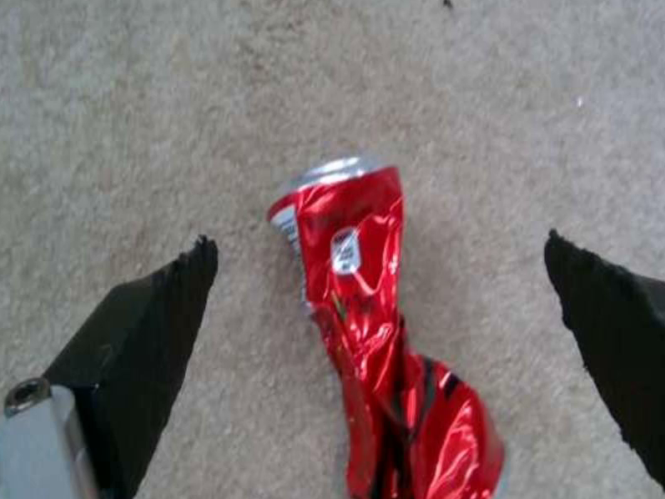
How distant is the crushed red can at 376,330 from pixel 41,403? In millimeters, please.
98

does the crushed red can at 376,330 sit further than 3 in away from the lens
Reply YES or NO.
YES.

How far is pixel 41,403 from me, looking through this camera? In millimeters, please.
66

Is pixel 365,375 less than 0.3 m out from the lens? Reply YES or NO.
YES.

